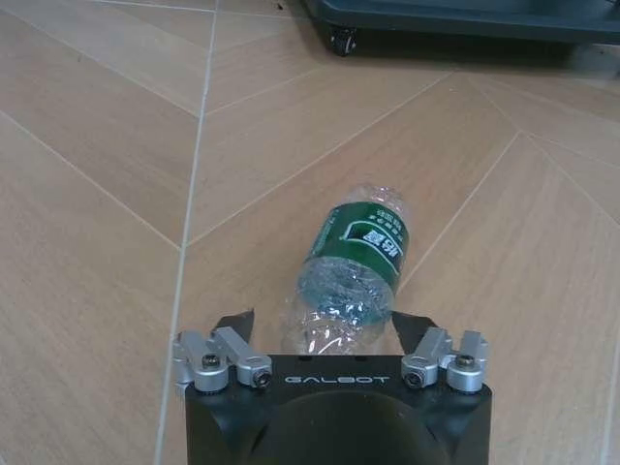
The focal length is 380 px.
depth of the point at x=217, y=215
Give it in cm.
31.3
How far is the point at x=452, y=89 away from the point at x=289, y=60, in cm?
24.1
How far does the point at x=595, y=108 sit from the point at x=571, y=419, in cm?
52.1
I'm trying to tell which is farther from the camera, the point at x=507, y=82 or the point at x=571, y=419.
point at x=507, y=82
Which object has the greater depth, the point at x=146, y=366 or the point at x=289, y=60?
point at x=289, y=60
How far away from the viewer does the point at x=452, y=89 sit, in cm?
54.2
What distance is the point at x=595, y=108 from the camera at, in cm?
55.4
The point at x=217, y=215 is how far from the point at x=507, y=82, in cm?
50.5
